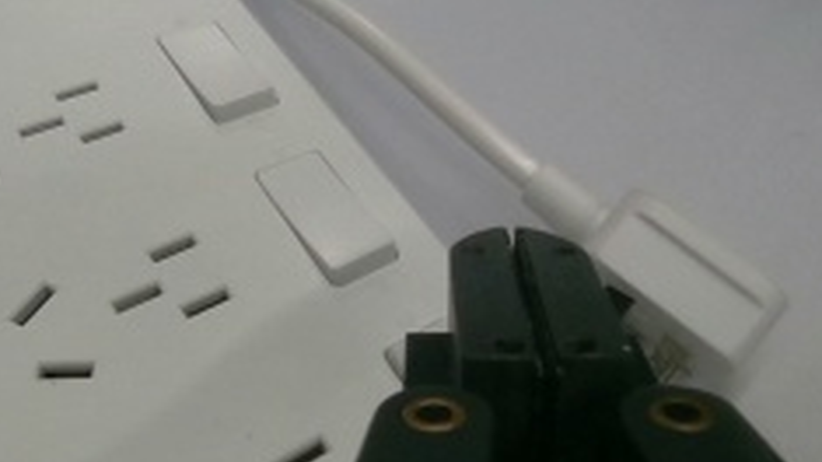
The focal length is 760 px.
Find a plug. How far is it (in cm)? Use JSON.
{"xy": [708, 306], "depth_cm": 13.1}
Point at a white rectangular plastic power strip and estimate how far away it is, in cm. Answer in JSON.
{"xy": [152, 257], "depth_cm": 12.9}
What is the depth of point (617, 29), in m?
0.228
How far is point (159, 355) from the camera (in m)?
0.119
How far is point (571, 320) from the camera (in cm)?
8.6
